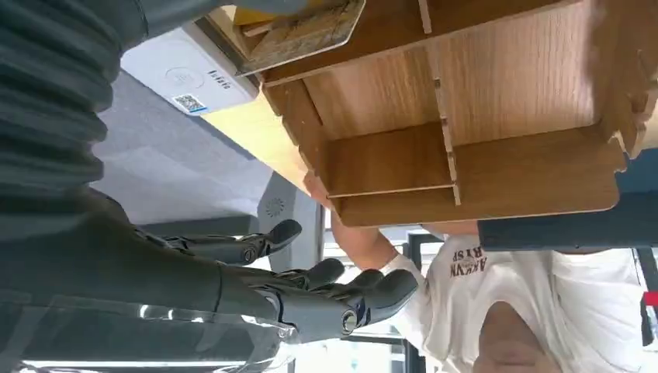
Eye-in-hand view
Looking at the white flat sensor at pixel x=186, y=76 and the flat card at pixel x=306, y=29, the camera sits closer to the flat card.
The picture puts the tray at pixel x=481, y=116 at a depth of 9.8 inches.
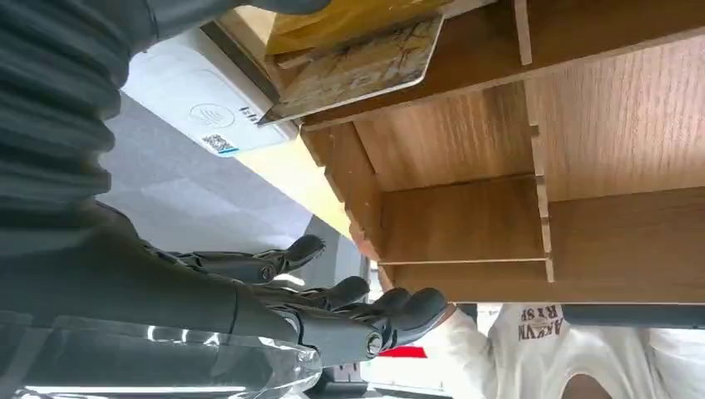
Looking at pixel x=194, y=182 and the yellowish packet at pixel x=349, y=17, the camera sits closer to the yellowish packet at pixel x=349, y=17.
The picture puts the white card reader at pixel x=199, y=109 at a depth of 9.8 inches.
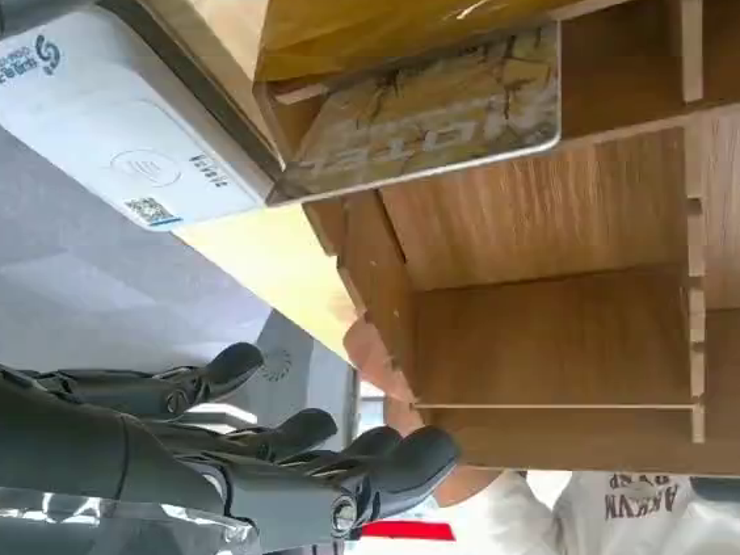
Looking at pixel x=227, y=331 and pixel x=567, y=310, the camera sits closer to pixel x=567, y=310.
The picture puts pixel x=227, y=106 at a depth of 9.5 inches.
